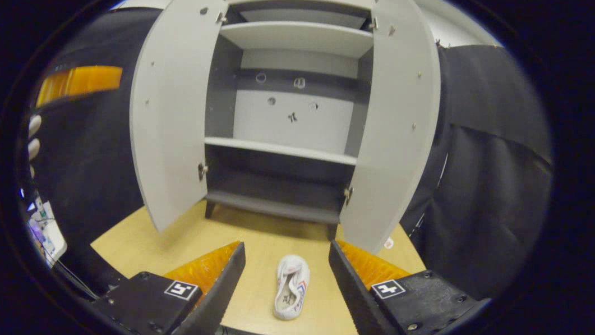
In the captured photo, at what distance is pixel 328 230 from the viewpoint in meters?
0.628

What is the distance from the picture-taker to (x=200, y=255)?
1.319ft

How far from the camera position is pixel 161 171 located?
321mm

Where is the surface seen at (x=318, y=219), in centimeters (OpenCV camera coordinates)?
(6.4, 17.7, 51.8)

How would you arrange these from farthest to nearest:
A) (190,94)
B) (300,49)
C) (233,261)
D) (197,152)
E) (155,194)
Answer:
1. (300,49)
2. (197,152)
3. (190,94)
4. (155,194)
5. (233,261)

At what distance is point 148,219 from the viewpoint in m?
0.465

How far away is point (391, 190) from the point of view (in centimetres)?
28.5

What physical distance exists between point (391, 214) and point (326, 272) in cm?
30.5

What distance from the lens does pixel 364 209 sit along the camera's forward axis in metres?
0.384

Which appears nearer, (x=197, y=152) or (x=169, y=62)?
(x=169, y=62)

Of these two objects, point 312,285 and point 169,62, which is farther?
point 312,285

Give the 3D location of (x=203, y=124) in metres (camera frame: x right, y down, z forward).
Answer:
(-0.274, -0.147, 0.467)

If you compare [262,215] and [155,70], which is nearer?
[155,70]

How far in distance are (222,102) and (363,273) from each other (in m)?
0.684

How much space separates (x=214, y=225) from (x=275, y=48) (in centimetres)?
84.0

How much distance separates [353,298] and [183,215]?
2.191 feet

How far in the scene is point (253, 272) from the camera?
0.394 meters

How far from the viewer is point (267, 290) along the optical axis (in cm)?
34.3

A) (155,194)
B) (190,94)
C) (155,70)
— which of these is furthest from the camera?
(190,94)

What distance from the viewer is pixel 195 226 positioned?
0.516 meters

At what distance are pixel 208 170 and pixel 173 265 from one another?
361 mm

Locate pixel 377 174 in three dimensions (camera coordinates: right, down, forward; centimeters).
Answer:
(16.9, 1.5, 35.3)

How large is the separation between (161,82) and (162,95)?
0.113ft
